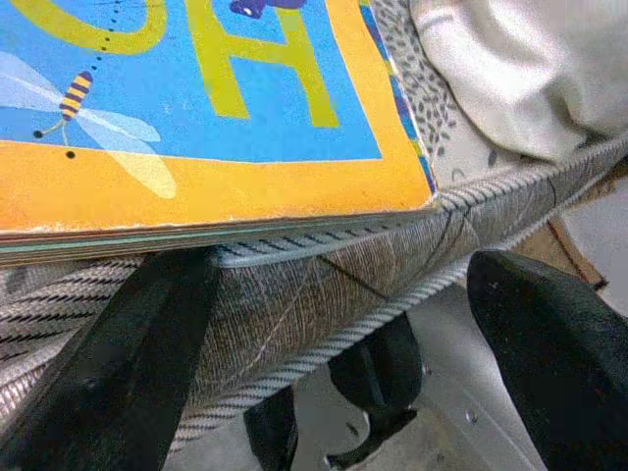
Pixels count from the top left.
Prompt: Measured from the camera, is the point at (291, 172) farther than the point at (594, 174)?
Response: No

Prompt: From this vantage point, how far off is the point at (487, 71) (cm)? A rough figure will do. Use a full sentence.
Response: The range from the camera to the point at (487, 71) is 20 centimeters.

Prompt: How far is the spot located at (324, 295) from me, looking through this camera (cm)? A rough figure will do. Use a full sentence.
Response: Measured from the camera, the spot located at (324, 295) is 12 centimeters away.

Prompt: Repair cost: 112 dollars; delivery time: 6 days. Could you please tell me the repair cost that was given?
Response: The repair cost is 112 dollars.

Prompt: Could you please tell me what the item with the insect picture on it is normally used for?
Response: It is a children's book, normally used for reading and looking at pictures.

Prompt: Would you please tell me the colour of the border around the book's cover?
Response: The border is orange.

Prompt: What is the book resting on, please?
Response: A fabric surface with piped edges.

